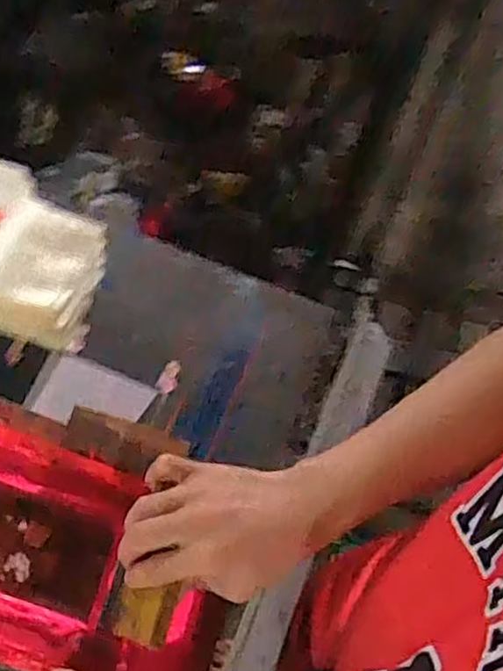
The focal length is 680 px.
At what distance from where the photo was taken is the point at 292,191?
5.991 ft

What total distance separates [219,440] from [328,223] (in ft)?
4.11

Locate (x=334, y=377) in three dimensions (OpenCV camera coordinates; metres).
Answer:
(0.076, 0.047, 0.715)

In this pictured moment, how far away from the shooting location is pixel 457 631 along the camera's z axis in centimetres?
36.3

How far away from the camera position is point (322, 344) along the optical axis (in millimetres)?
728

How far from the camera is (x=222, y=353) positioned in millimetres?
704

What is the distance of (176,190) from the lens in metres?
1.74

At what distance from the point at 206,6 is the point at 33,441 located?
1.72 meters

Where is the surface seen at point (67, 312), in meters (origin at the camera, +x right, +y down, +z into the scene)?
(-0.173, -0.021, 0.616)

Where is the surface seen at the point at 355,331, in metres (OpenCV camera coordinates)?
(0.097, 0.002, 0.737)

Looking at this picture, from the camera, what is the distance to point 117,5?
6.406ft

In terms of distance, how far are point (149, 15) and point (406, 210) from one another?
0.82m

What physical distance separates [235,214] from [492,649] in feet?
4.89

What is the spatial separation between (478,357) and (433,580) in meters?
0.16

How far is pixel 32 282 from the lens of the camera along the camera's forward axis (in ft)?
2.00

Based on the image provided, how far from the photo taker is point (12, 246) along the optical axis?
61.8 centimetres

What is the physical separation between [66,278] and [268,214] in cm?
120.3

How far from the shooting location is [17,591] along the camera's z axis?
0.48 metres
